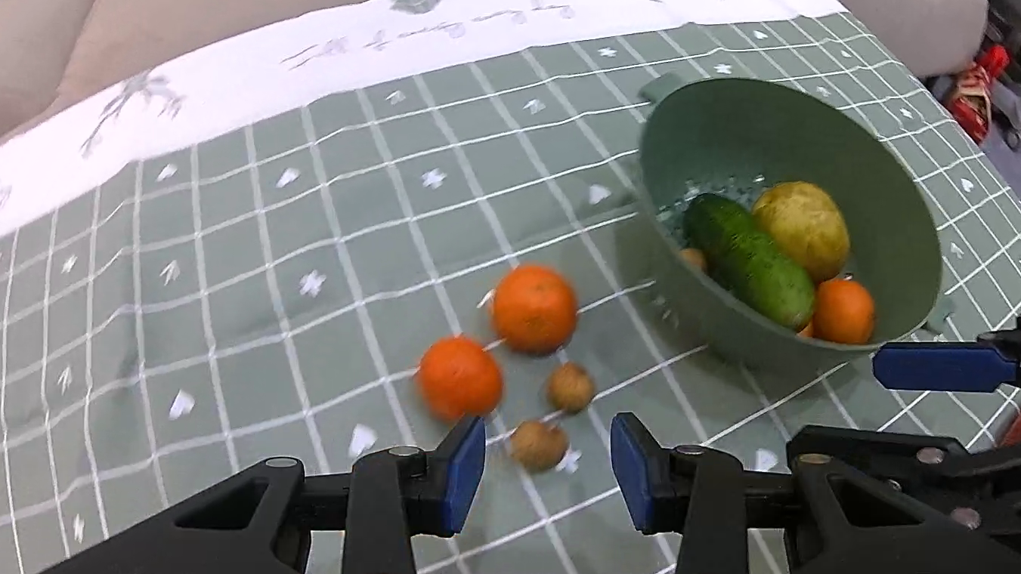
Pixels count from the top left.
To bring the cucumber to the small round tan fruit at pixel (537, 444), should the robot move it toward the left or the right side of the image?
Answer:
left
Which way in the image, up or down, should the robot move the green strainer bowl at pixel (734, 137) to put it at the small round tan fruit at pixel (537, 444)?
Answer:
down
Which way must the green strainer bowl at pixel (734, 137) move to be centred horizontally in the photo, right or left?
Answer:
left
Is the small round tan fruit at pixel (537, 444) too wide to fit in the gripper, which opens to 6 cm? (yes/no)
Answer:
no
To get the cucumber to the green strainer bowl at pixel (734, 137), which way does it have to go in the frame: down or up?
Answer:
up
